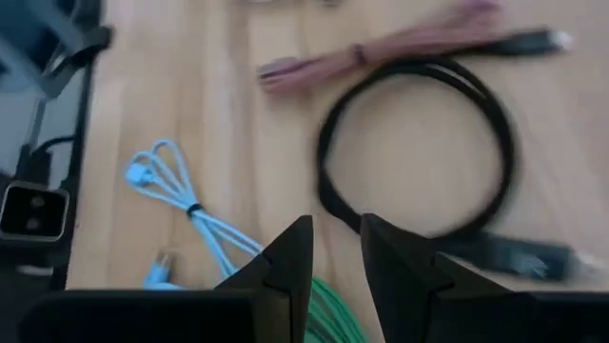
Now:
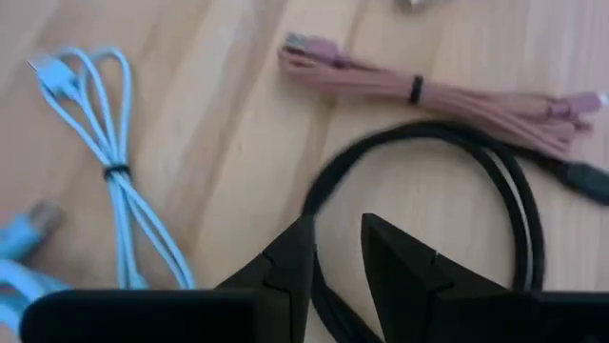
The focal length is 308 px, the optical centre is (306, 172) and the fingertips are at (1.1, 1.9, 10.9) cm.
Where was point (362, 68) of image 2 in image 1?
[316, 60]
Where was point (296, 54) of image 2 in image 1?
[268, 77]
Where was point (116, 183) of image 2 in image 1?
[197, 217]
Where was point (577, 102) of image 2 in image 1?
out of view
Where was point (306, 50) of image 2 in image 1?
[274, 71]
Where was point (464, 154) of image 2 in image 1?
[418, 77]
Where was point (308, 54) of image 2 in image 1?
[276, 72]
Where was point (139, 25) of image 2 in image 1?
[169, 116]
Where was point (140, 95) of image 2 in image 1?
[189, 160]
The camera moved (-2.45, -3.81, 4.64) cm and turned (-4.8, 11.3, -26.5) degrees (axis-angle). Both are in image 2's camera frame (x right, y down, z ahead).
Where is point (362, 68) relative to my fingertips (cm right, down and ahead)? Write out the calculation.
In image 1: (316, 60)
Lens distortion: small
With the camera's turn undone = (316, 60) rotated by (4.8, -11.3, 26.5) degrees = (313, 34)
Shift in x = 313 - 362 = -49 px
Pixels from centre = 313 - 306 = 7 px
Depth = (focal length * move right - pixels from centre * move ahead) / shift = (308 * (-2.45) - 7 * 4.64) / (-49) = (-754.6 - 32.48) / (-49) = -787.08 / (-49) = 16.1 cm
Right of the camera = (x - centre x) * depth / focal length = (362 - 306) * 16.1 / 308 = 2.9 cm
Down from the camera = (y - centre y) * depth / focal length = (68 - 172) * 16.1 / 308 = -5.4 cm
Offset = (right, down, depth) - fingertips = (2.9, -5.4, 16.1) - (1.1, 1.9, 10.9) = (1.8, -7.3, 5.2) cm
If I closed now, would that point be between the fingertips? no
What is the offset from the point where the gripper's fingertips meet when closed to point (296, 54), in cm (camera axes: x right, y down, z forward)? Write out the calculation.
In image 1: (268, 77)
Lens distortion: small
With the camera's turn undone = (268, 77) rotated by (4.8, -11.3, 26.5) degrees = (261, 24)
Shift in x = 261 - 296 = -35 px
Pixels from centre = 261 - 306 = -45 px
Depth = (focal length * move right - pixels from centre * move ahead) / shift = (308 * (-2.45) - (-45) * 4.64) / (-35) = (-754.6 - (-208.8)) / (-35) = -545.8 / (-35) = 15.6 cm
Right of the camera = (x - centre x) * depth / focal length = (296 - 306) * 15.6 / 308 = -0.5 cm
Down from the camera = (y - centre y) * depth / focal length = (54 - 172) * 15.6 / 308 = -6.0 cm
Offset = (right, down, depth) - fingertips = (-0.5, -6.0, 15.6) - (1.1, 1.9, 10.9) = (-1.6, -7.9, 4.7) cm
If I closed now, would that point be between the fingertips? no
